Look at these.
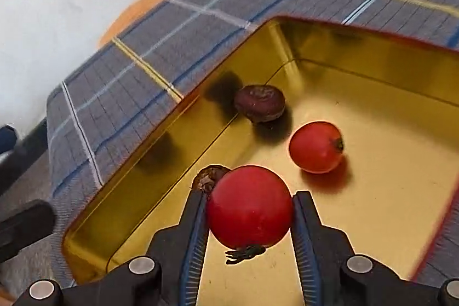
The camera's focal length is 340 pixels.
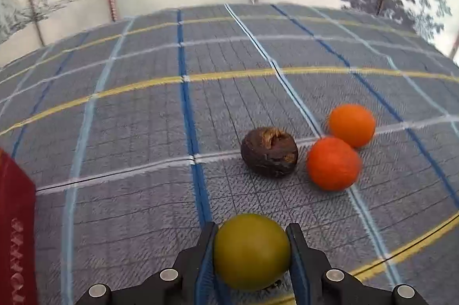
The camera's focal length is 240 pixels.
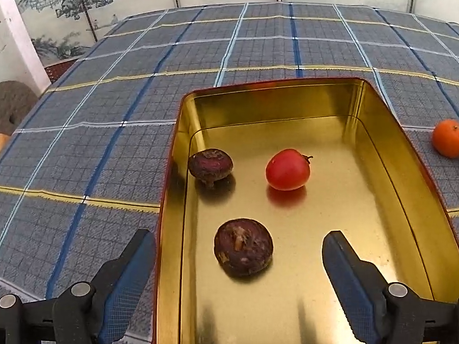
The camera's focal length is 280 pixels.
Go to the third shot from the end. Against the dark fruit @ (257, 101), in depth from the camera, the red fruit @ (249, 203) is closer.
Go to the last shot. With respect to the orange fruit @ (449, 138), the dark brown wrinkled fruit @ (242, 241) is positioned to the left in the frame.
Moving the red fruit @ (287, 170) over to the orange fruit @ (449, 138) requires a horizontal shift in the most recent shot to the right.
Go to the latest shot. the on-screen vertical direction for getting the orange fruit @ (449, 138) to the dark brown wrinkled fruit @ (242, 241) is down
